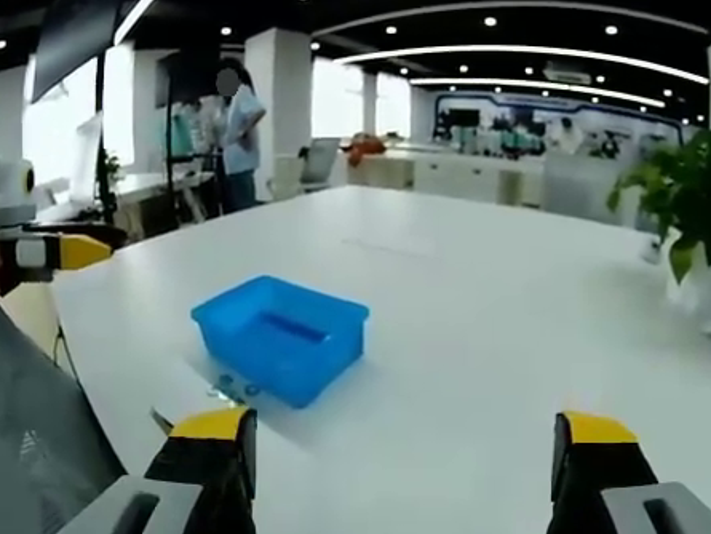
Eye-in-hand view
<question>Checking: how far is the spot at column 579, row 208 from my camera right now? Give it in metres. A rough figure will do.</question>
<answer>1.41 m.</answer>
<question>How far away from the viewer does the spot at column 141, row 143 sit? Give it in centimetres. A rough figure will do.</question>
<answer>347 cm.</answer>
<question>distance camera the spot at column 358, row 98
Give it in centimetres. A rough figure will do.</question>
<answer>556 cm.</answer>
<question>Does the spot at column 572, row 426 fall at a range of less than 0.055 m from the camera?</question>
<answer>No.</answer>
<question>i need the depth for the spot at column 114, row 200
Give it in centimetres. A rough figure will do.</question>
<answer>84 cm.</answer>
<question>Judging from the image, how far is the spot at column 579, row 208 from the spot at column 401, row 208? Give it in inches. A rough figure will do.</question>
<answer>42 in.</answer>
